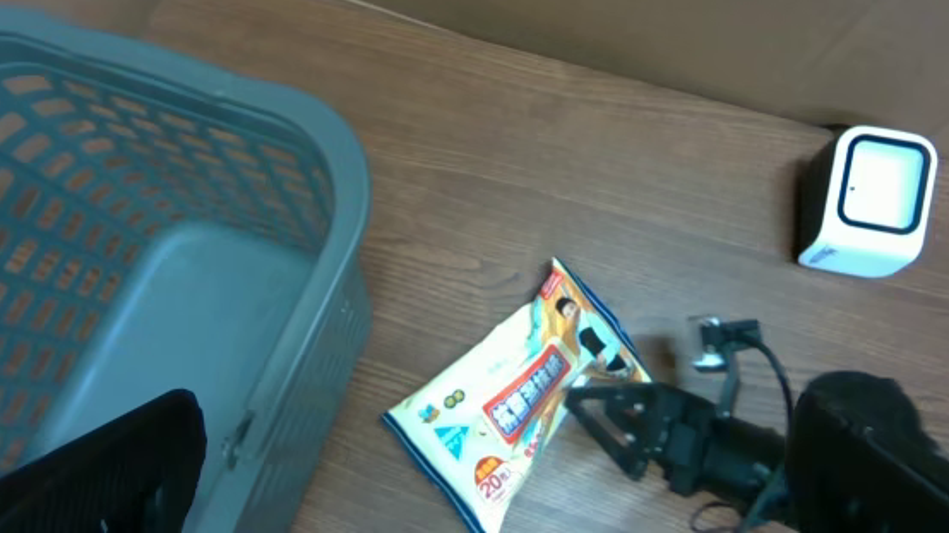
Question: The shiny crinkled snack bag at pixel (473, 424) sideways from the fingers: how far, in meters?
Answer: 0.010m to the left

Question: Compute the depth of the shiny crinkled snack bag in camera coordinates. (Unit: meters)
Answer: 0.475m

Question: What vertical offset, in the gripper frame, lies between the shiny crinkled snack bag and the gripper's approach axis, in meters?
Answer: 0.289m down

